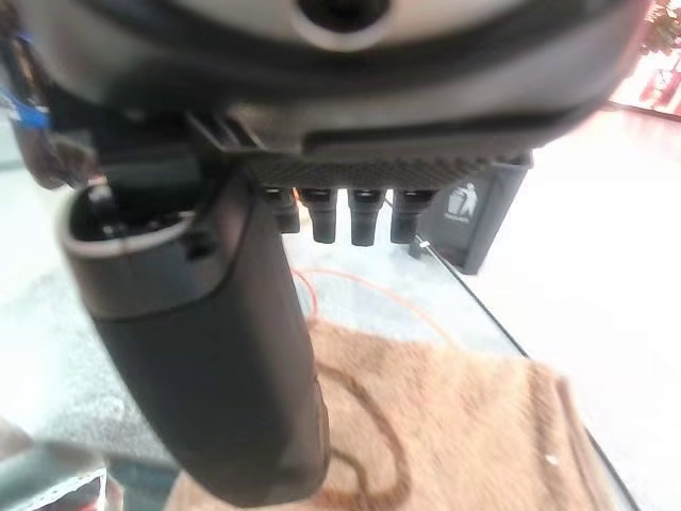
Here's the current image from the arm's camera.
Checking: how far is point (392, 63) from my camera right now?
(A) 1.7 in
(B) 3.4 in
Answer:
A
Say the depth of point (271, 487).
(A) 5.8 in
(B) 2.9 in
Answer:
B
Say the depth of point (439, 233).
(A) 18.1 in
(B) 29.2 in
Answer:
B
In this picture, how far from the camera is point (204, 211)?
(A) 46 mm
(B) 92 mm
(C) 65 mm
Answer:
A
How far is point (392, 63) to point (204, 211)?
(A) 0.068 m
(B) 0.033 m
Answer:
B
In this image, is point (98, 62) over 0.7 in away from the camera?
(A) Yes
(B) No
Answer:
A
